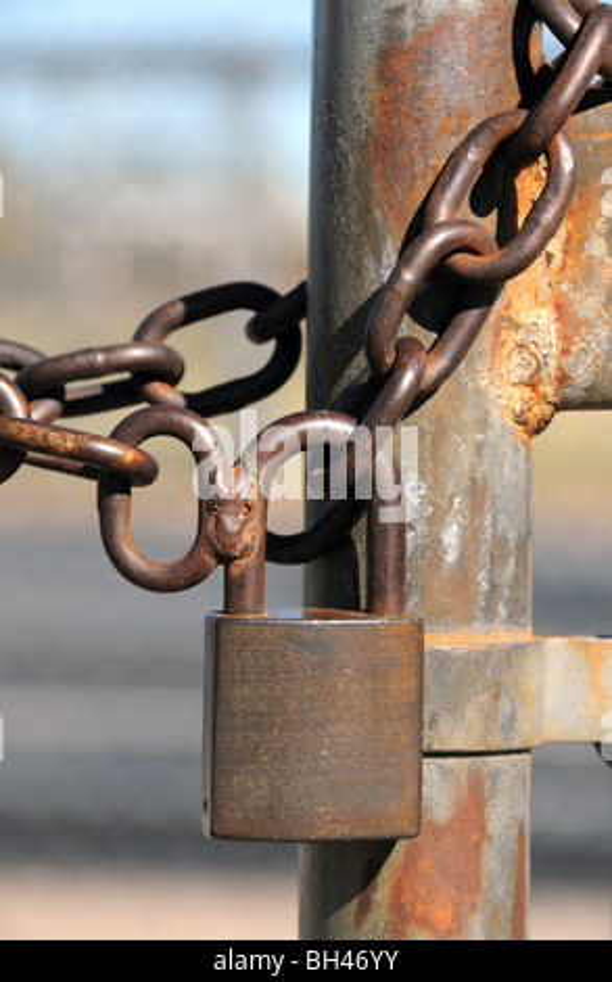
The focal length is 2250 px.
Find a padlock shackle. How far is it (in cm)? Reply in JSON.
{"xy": [379, 510], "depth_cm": 51.8}
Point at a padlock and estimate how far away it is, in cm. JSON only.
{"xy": [318, 717], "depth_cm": 51.0}
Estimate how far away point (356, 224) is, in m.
0.53
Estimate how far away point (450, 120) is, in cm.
52.5
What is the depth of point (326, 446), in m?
0.52
